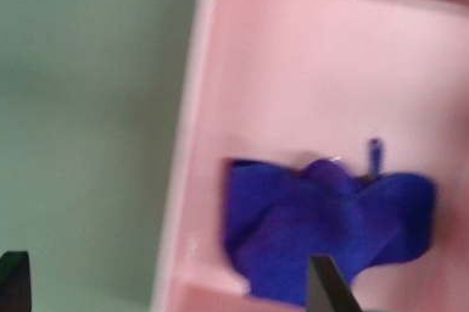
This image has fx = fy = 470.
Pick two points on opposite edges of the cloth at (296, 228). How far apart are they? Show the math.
Real size ~ 18.1 cm
Edge pixels: (221, 239), (434, 209)
Apparent size = sqrt((434 - 221)**2 + (239 - 209)**2) = 215 px
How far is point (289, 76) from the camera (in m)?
0.38
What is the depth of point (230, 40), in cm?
37.4
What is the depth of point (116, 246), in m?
0.44
